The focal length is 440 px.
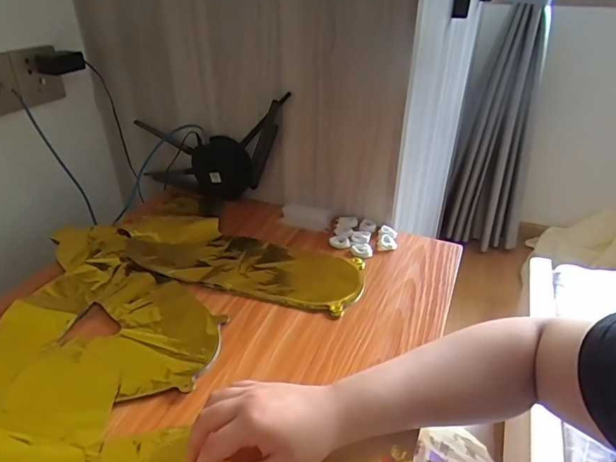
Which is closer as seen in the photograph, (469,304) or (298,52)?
(298,52)

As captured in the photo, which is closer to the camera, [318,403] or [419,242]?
[318,403]

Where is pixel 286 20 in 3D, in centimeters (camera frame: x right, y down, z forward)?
(-3.1, -30.5, 64.7)

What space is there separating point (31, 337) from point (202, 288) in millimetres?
209

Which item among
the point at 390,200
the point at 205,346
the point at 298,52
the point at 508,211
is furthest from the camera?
the point at 508,211

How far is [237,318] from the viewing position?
0.56 metres

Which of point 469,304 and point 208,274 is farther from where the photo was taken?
point 469,304

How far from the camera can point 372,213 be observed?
77.6 cm

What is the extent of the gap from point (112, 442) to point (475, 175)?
1.75 m

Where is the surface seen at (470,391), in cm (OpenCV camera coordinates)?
(15.2, 15.0, 41.8)

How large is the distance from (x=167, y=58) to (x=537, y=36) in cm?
108.3

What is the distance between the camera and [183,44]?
28.29 inches

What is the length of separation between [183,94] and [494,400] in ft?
2.15

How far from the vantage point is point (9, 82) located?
688 mm

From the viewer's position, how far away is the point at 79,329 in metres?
0.53

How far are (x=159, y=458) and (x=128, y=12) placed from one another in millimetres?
669

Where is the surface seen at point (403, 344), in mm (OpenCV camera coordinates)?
(114, 136, 533)

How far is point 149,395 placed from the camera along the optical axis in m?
0.45

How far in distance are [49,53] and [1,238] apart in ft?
1.05

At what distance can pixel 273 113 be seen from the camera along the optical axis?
0.69 metres

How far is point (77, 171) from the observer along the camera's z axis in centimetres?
90.3

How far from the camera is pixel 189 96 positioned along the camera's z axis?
30.14 inches

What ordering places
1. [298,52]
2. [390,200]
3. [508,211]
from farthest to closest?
[508,211], [390,200], [298,52]
